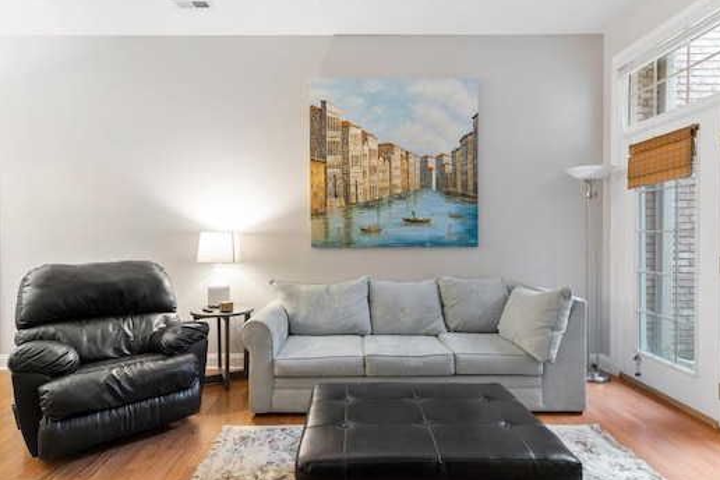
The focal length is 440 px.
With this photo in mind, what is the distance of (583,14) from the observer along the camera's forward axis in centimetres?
352

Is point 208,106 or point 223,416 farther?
point 208,106

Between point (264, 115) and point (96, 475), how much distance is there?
9.38ft

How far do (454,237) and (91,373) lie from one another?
285cm

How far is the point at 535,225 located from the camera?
3.93m

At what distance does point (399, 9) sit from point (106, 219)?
310 centimetres

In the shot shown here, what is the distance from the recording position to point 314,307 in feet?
11.4

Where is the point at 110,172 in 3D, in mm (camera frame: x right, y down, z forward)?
(-2231, -608, 3877)

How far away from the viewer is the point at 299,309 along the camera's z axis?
347 cm

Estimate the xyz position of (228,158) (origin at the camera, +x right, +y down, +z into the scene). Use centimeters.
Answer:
(-118, -73, 389)

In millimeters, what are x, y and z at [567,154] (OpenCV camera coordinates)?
(1854, -772, 3919)

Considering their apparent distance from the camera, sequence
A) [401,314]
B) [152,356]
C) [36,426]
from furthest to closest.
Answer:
[401,314] > [152,356] > [36,426]

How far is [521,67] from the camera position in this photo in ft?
12.7

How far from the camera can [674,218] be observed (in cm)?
315

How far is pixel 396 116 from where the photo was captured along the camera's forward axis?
12.6ft

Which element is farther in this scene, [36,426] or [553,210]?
[553,210]

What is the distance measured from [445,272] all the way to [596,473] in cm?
194

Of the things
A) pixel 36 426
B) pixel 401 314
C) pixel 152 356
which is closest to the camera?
pixel 36 426

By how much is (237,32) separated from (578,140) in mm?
3173

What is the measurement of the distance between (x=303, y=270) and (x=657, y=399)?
2.91m

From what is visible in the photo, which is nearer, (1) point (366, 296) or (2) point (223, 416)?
(2) point (223, 416)

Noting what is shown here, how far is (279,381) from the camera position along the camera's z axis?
2.97m

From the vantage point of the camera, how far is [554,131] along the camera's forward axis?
3.91 metres
